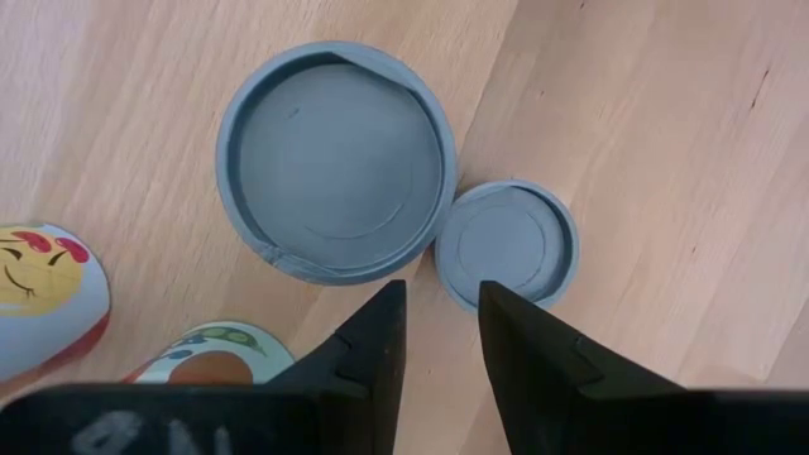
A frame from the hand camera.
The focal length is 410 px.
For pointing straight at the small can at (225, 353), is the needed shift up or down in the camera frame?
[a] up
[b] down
b
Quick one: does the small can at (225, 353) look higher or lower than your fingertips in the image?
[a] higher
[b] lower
b
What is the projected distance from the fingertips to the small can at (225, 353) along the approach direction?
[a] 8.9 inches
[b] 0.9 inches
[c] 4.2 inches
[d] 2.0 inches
b
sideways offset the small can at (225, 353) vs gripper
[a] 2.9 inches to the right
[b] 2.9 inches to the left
b
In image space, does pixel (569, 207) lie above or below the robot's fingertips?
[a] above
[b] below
a
